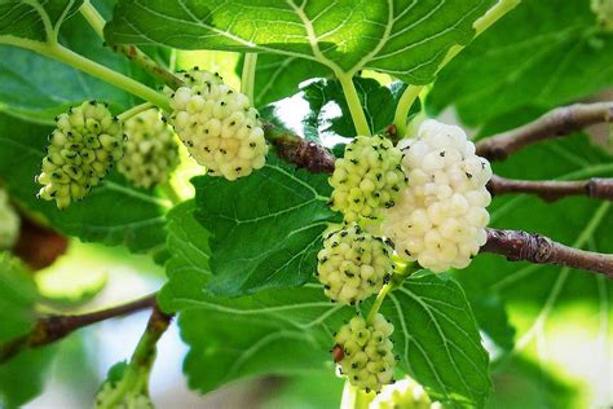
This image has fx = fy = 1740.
distance camera the green stem at x=353, y=104 25.8 centimetres
What distance is the green leaf at x=263, y=227 from the camera at? 26.9 centimetres
camera to the surface at x=109, y=205 distance pls 33.0 centimetres
Can you estimate how far the green stem at x=353, y=104 is from the green leaf at x=263, y=227? 2.6 centimetres
Can you tell how far the surface at x=62, y=9 is from the camera? 24.8 centimetres
Depth reading at the surface at x=64, y=89? 32.1 centimetres
what is distance between the surface at x=64, y=89 and the surface at x=62, y=9 7.4 centimetres
How much is the distance from the surface at x=109, y=205 to the surface at x=520, y=161? 8.6 centimetres
